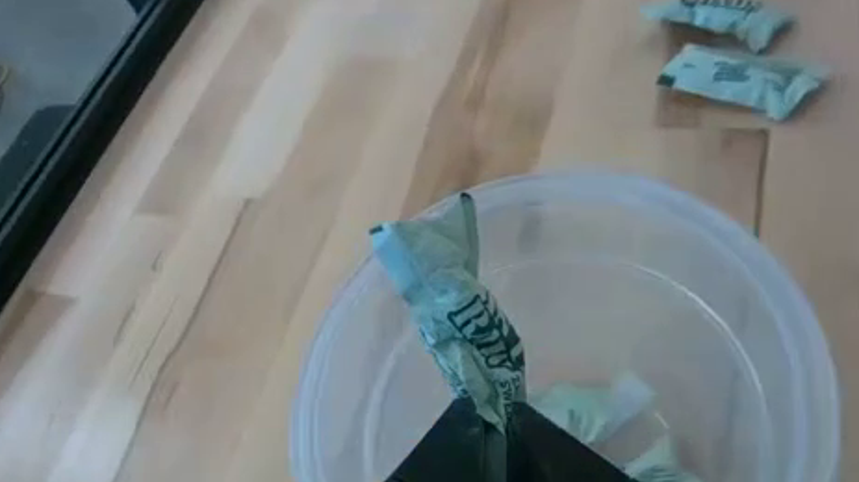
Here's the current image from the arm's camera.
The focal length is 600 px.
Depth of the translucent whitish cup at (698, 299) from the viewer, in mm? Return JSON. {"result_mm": 134}
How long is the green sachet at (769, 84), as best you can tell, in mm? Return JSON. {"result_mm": 55}
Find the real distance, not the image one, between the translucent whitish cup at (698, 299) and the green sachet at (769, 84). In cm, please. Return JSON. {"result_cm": 14.7}
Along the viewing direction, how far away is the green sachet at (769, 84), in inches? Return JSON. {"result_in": 9.1}
